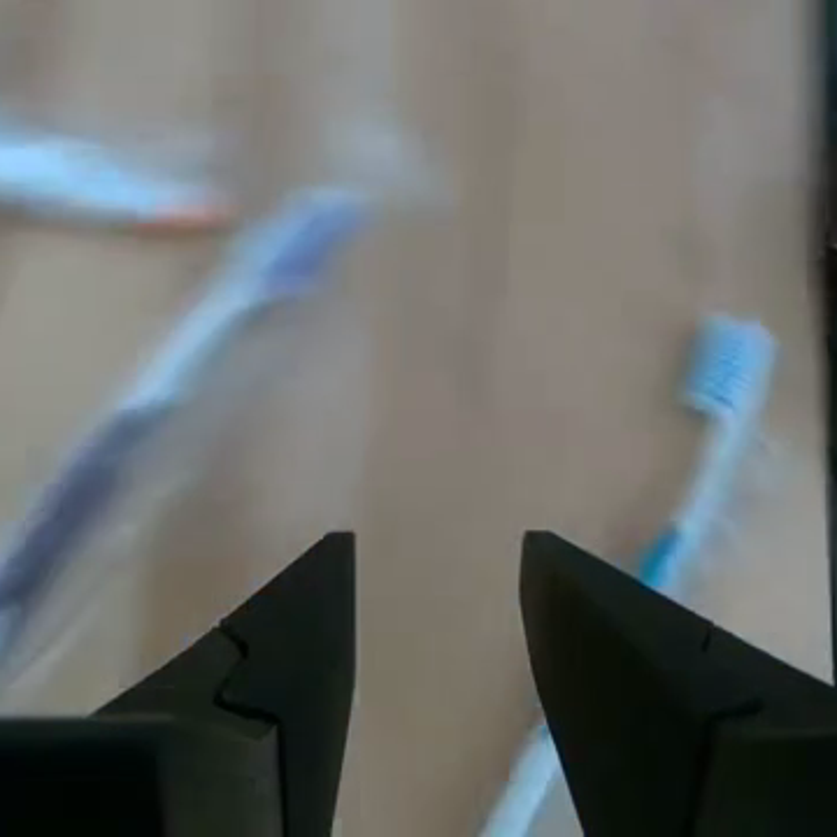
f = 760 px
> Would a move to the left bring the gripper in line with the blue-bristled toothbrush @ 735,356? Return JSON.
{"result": false}
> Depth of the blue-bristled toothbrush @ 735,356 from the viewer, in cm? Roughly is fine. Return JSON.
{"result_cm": 22}
